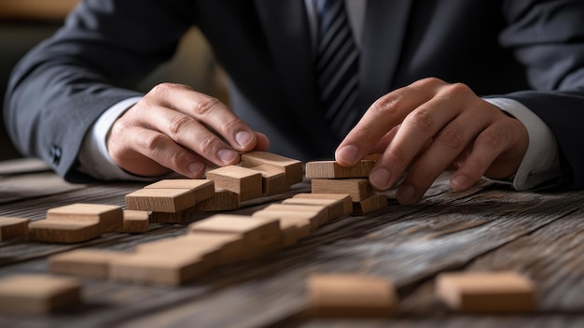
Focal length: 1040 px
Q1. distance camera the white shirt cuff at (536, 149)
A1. It's about 75.2 centimetres away.

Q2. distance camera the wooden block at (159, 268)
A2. It's about 52.2 centimetres away.

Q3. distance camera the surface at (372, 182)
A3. It's about 67.4 centimetres away.

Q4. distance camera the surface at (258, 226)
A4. It's about 56.2 centimetres away.

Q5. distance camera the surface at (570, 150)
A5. It's about 76.7 centimetres away.

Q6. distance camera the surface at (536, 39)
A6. It's about 93.9 centimetres away.

